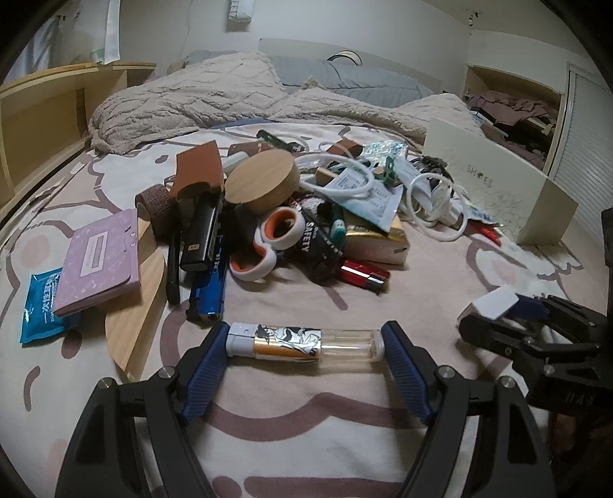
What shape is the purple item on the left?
Roughly square, flat block
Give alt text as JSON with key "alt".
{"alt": "A gripper's jaws around a clear-ended tube on a patterned bed sheet, with a pile of small household items behind it"}
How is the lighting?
Soft indoor light, slightly dim
Can you tell me which is farther away, the cream shoe box near (498, 192) or the patterned bed sheet near (441, 276)?
the cream shoe box
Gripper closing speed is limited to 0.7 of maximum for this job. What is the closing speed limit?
The closing speed limit is 0.7 of maximum.
